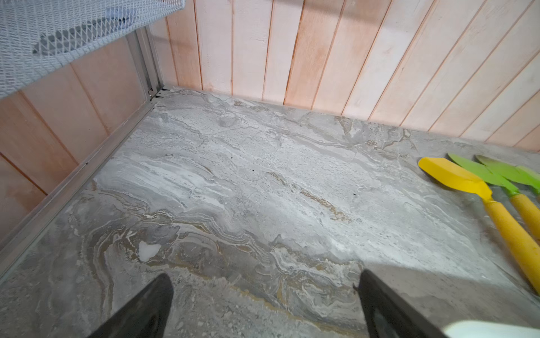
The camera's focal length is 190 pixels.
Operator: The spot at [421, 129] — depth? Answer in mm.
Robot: 431 mm
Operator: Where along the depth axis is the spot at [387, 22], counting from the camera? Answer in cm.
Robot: 30.5 cm
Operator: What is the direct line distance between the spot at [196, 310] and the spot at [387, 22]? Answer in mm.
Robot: 446 mm
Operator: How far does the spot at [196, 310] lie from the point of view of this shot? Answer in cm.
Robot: 15.8 cm
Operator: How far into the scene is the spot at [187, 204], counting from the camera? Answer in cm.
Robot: 21.7 cm
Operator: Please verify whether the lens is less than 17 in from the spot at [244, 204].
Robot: yes
